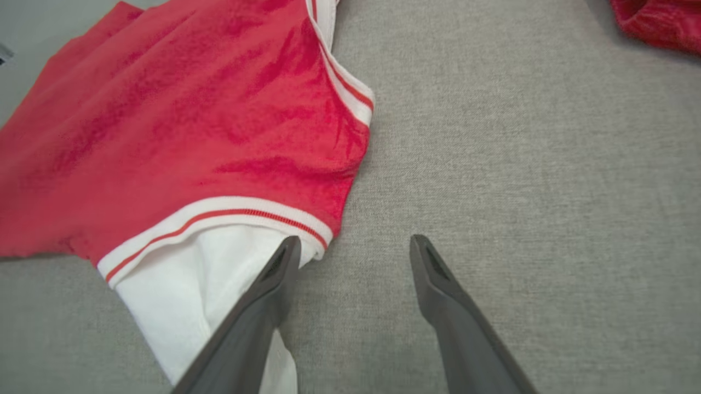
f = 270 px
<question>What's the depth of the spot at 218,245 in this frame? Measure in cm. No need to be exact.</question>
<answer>11 centimeters</answer>
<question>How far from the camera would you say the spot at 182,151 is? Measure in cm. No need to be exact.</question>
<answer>16 centimeters</answer>
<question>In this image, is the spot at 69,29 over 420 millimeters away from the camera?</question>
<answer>no</answer>
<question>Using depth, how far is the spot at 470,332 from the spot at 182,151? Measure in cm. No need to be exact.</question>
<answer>17 centimeters</answer>
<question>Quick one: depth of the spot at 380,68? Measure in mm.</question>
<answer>165 millimeters</answer>
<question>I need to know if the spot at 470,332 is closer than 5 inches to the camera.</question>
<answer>yes</answer>
